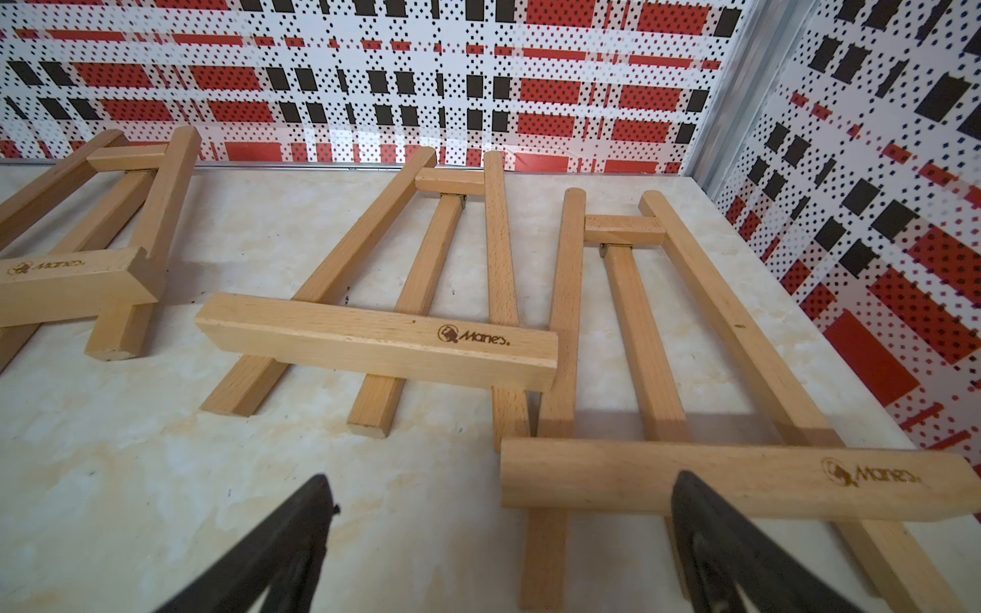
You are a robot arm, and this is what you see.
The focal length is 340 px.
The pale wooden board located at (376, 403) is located 11 cm from the end effector's fingertips.
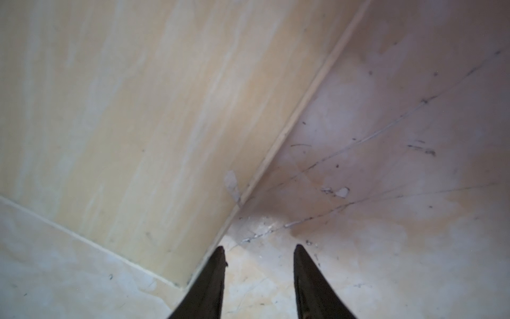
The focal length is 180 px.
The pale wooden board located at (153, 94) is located 9 cm from the end effector's fingertips.
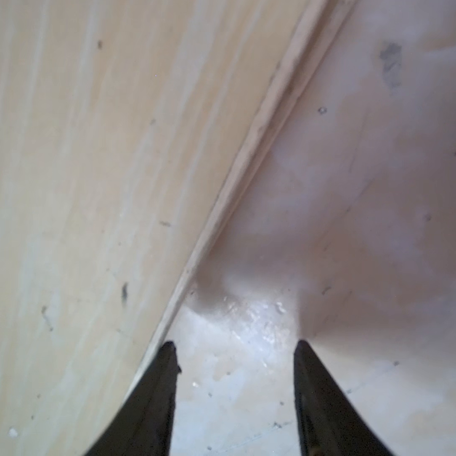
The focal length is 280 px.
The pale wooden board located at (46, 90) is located 10 cm from the end effector's fingertips.
